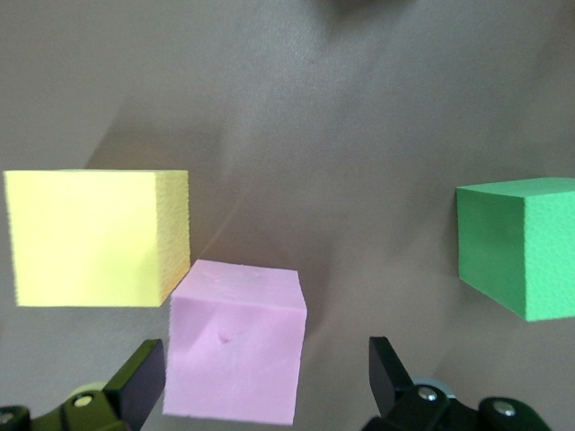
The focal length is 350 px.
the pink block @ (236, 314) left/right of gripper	left
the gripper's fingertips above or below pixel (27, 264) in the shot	below
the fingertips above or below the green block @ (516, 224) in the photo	below
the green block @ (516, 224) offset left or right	right by 12cm
